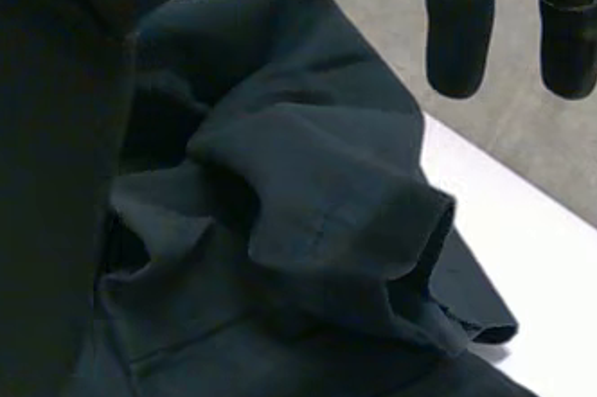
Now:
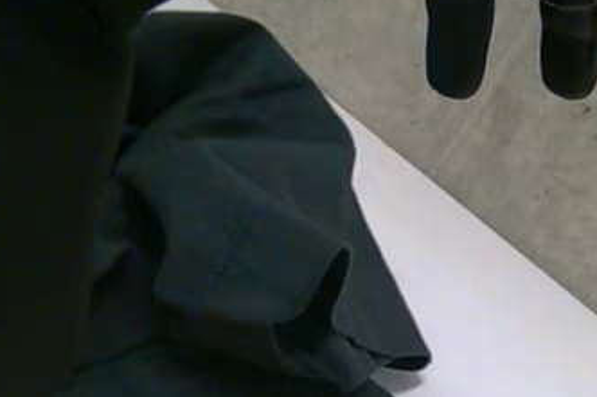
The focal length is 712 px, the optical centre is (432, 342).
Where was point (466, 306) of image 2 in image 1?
[538, 277]
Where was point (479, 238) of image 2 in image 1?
[542, 208]
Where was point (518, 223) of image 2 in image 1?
[581, 191]
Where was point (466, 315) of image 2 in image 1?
[539, 286]
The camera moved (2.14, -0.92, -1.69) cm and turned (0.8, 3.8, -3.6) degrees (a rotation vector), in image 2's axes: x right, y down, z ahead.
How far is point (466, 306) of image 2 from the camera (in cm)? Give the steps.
In image 1: (538, 277)
Lens distortion: small
Corrected for the turn = (538, 277) rotated by (-0.8, -3.8, 3.6) degrees = (494, 293)
Parallax in x = 494 - 466 = 28 px
Pixels from centre = 494 - 432 = 62 px
Depth = (focal length * move right - pixels from centre * move ahead) / parallax = (712 * 2.14 - 62 * (-1.69)) / 28 = (1523.68 - (-104.78)) / 28 = 1628.46 / 28 = 58.2 cm
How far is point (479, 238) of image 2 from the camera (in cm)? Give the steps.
In image 1: (542, 208)
Lens distortion: small
Corrected for the turn = (542, 208) rotated by (-0.8, -3.8, 3.6) degrees = (502, 225)
Parallax in x = 502 - 479 = 23 px
Pixels from centre = 502 - 432 = 70 px
Depth = (focal length * move right - pixels from centre * move ahead) / parallax = (712 * 2.14 - 70 * (-1.69)) / 23 = (1523.68 - (-118.3)) / 23 = 1641.98 / 23 = 71.4 cm
